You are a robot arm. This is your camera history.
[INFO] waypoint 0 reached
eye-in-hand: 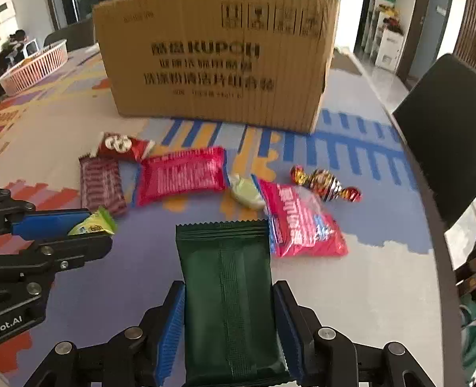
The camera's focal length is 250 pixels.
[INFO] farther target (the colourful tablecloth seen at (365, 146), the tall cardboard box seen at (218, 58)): The colourful tablecloth
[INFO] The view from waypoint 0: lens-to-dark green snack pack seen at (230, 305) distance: 0.104 metres
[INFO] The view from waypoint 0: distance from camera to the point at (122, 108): 0.264 metres
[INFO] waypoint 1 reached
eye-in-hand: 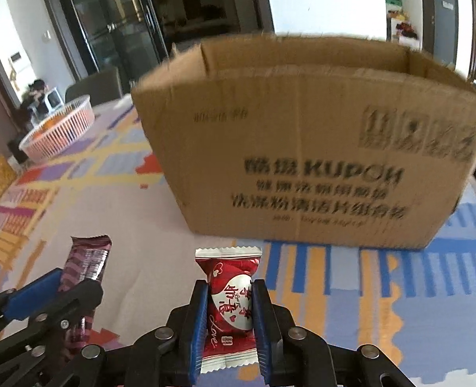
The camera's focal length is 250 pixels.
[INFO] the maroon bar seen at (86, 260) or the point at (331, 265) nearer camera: The maroon bar seen at (86, 260)
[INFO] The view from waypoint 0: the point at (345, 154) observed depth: 0.237 metres
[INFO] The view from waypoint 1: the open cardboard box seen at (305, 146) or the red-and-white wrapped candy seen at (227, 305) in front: The red-and-white wrapped candy
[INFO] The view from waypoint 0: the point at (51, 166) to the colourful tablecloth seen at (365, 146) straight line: 0.366 metres
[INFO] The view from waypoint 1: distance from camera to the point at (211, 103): 0.131 metres
